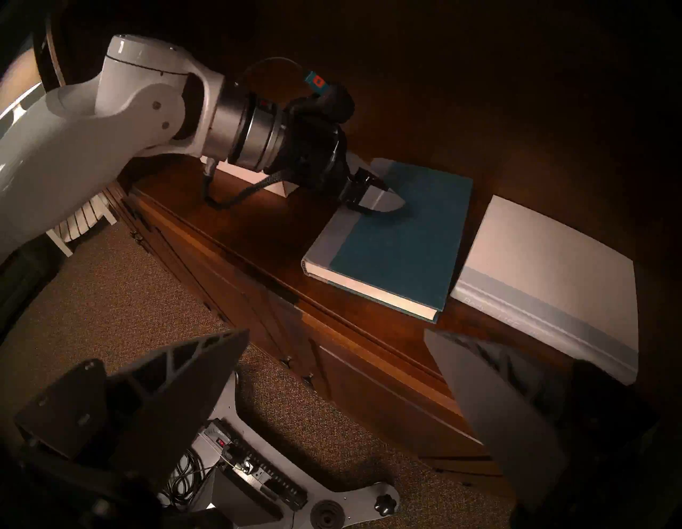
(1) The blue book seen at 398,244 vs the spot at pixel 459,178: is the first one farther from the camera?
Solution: no
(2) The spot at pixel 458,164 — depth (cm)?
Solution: 37.4 centimetres
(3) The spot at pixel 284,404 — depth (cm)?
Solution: 91.4 centimetres
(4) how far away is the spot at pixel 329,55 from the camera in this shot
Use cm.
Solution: 36.4 centimetres
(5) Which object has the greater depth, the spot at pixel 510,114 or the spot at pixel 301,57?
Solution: the spot at pixel 301,57
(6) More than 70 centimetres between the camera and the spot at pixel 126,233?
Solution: yes
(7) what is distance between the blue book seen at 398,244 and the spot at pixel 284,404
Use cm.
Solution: 86.0 centimetres
